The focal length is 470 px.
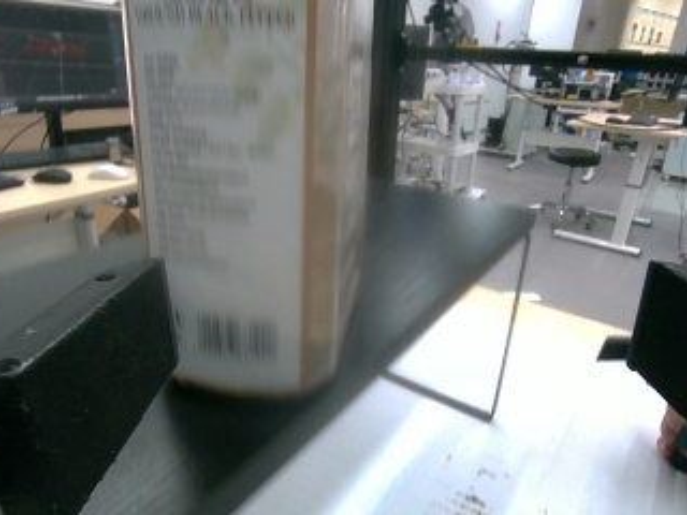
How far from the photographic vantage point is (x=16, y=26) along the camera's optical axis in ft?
4.408

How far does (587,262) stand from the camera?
102.89 inches

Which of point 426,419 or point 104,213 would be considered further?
point 104,213

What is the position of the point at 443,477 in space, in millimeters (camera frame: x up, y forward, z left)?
(-192, 403, -87)

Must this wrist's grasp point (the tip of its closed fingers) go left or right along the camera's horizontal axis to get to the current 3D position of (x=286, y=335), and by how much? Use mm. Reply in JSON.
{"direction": "left", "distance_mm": 31}

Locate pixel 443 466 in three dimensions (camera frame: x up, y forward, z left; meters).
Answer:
(-0.187, 0.412, -0.089)

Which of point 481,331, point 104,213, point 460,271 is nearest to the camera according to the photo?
point 460,271

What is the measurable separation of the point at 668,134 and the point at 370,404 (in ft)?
8.969

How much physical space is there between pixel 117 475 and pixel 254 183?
9.3cm

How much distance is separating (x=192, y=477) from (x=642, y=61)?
4.049 feet

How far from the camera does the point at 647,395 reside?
0.509 meters

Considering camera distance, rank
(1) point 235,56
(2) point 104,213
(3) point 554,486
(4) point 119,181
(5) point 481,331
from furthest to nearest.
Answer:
(2) point 104,213, (4) point 119,181, (5) point 481,331, (3) point 554,486, (1) point 235,56

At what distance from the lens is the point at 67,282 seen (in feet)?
0.840

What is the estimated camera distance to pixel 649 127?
2578 millimetres

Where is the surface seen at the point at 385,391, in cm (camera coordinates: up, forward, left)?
(-14.5, 50.3, -4.6)

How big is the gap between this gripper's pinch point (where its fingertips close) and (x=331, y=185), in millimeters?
46

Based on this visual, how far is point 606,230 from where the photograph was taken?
3.046 meters

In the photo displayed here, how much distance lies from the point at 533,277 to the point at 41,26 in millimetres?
2270

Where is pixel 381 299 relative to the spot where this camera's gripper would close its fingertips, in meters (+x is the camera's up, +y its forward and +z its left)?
(-0.014, 0.128, -0.007)

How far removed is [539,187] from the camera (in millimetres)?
3884

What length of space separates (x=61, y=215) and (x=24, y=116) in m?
0.503

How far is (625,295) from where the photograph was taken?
7.425ft

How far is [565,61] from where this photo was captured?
1.106 metres

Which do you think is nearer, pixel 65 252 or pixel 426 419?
pixel 426 419

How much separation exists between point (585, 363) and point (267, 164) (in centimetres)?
55.8

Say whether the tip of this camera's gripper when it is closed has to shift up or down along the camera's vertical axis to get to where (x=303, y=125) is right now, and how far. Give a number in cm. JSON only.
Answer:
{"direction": "up", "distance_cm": 4.5}

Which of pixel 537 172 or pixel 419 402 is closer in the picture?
pixel 419 402
